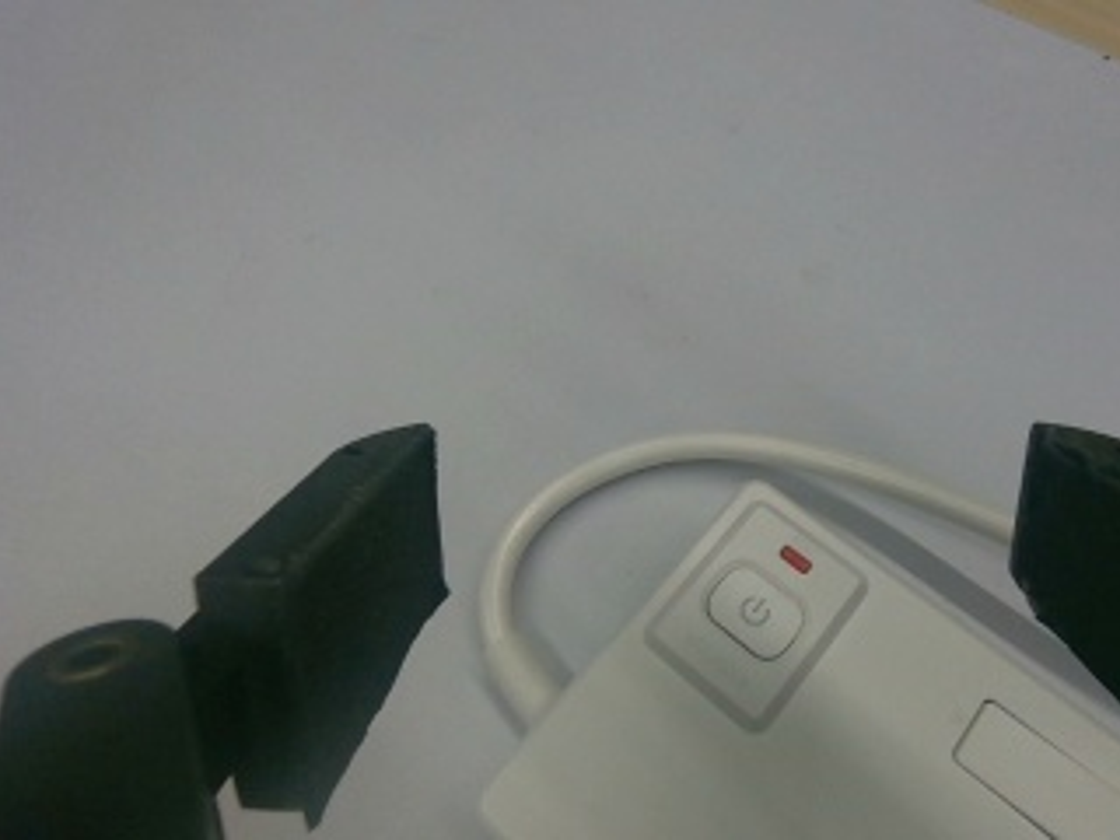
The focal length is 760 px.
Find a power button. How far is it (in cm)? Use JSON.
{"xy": [754, 610], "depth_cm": 14.7}
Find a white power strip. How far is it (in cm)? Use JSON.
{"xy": [799, 708], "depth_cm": 14.0}
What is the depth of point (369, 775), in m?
0.161
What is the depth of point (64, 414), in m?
0.207
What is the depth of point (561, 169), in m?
0.242
